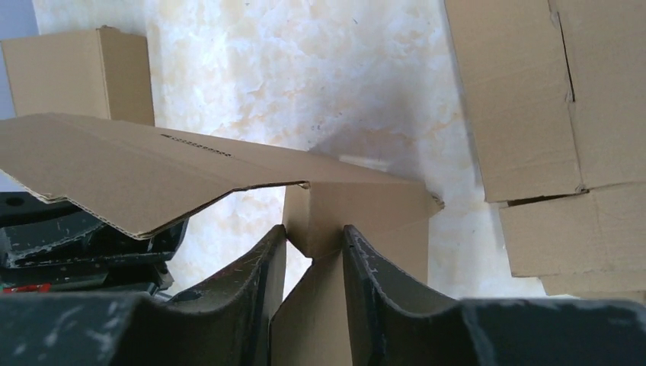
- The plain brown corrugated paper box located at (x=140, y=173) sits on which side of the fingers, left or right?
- left
